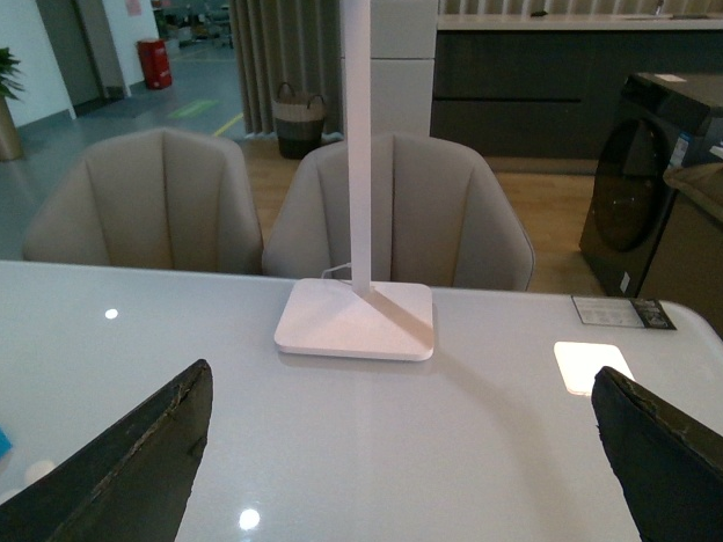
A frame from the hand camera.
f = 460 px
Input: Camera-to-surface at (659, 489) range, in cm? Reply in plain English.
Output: Seen from the camera, the surface at (659, 489) lies at a depth of 7.9cm.
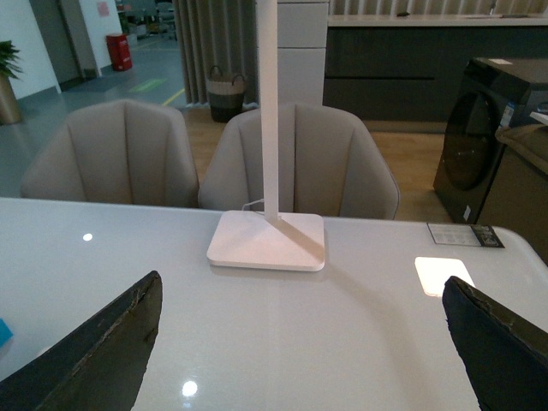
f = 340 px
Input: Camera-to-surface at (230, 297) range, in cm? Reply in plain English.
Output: Seen from the camera, the surface at (230, 297) lies at a depth of 57.5cm.
